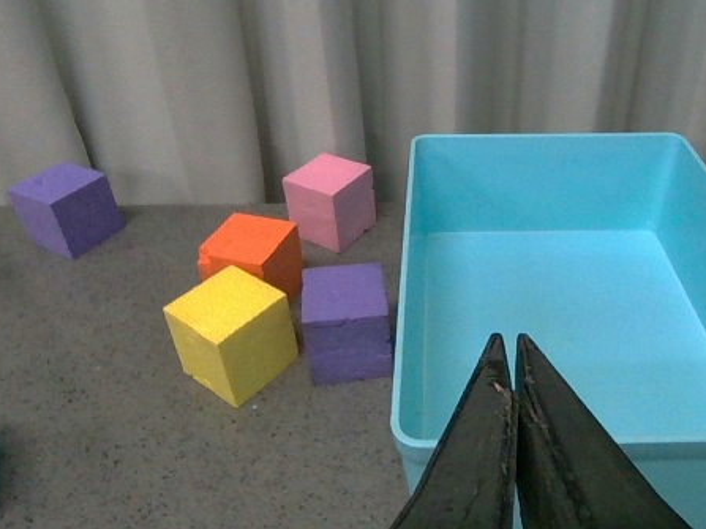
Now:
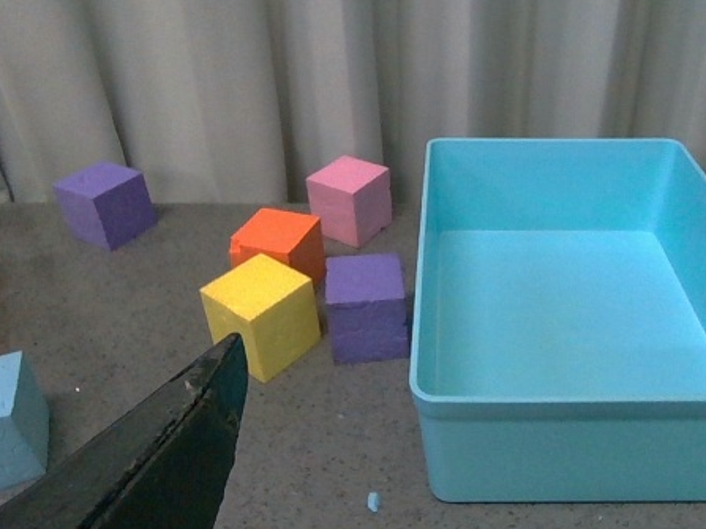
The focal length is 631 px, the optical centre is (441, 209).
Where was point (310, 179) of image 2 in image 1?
[286, 179]
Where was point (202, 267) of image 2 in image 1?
[172, 276]
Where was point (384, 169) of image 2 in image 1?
[366, 168]
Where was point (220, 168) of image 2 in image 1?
[191, 167]
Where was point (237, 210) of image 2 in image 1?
[211, 212]
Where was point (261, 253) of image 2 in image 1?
[232, 265]
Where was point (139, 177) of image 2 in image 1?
[102, 180]
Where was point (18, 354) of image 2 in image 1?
out of view
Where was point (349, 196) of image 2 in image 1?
[329, 198]
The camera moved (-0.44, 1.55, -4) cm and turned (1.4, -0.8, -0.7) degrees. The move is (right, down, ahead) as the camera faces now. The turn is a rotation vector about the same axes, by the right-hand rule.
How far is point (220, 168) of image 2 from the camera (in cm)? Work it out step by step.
In image 1: (191, 167)
Lens distortion: small
Without the rotation = (191, 167) rotated by (-1.4, 0.8, 0.7) degrees = (202, 180)
Disparity in x = 202 - 220 = -18 px
Pixels from centre = 202 - 441 = -239 px
Depth = (focal length × move right - pixels from centre × move ahead) / disparity = (631 × (-0.44) - (-239) × (-4)) / (-18) = (-277.64 - 956) / (-18) = -1233.64 / (-18) = 68.5 cm
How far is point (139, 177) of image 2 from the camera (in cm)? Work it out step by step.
In image 1: (102, 180)
Lens distortion: small
Without the rotation = (102, 180) rotated by (-1.4, 0.8, 0.7) degrees = (114, 192)
Disparity in x = 114 - 139 = -25 px
Pixels from centre = 114 - 441 = -327 px
Depth = (focal length × move right - pixels from centre × move ahead) / disparity = (631 × (-0.44) - (-327) × (-4)) / (-25) = (-277.64 - 1308) / (-25) = -1585.64 / (-25) = 63.4 cm
